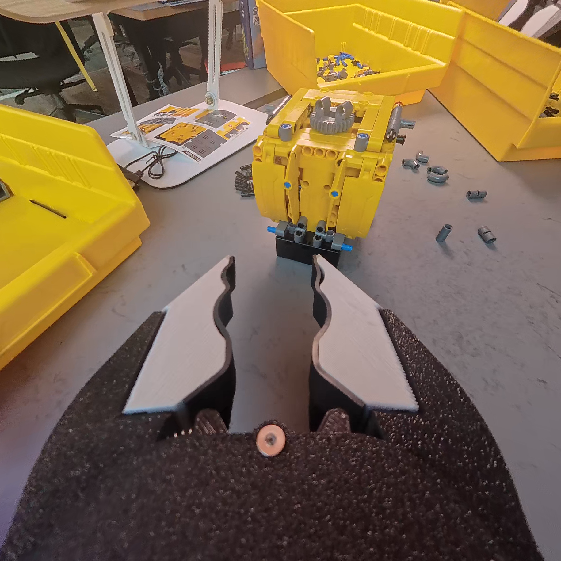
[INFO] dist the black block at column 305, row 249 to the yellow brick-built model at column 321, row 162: 3 inches
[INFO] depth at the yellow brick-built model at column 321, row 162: 6 inches
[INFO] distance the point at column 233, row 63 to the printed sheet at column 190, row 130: 86 inches
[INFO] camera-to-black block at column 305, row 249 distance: 8 inches
